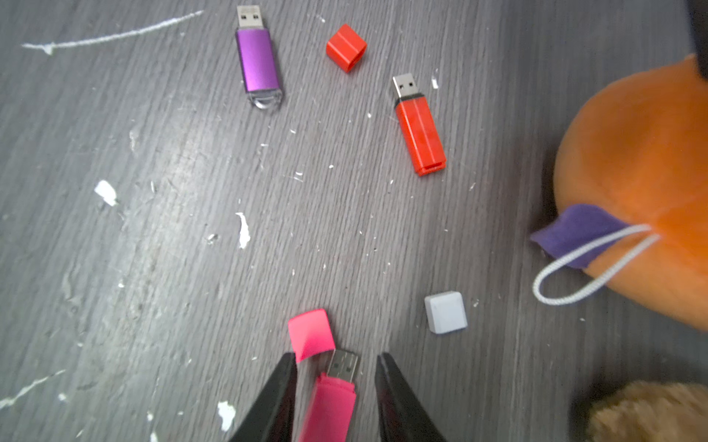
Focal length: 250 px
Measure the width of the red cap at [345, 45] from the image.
18 millimetres
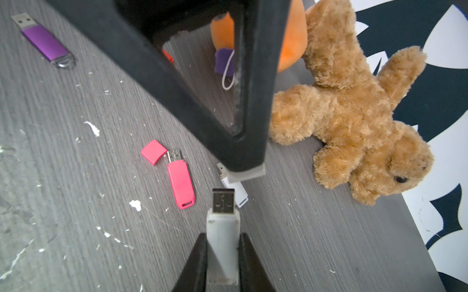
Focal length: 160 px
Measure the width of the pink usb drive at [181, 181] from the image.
18 millimetres
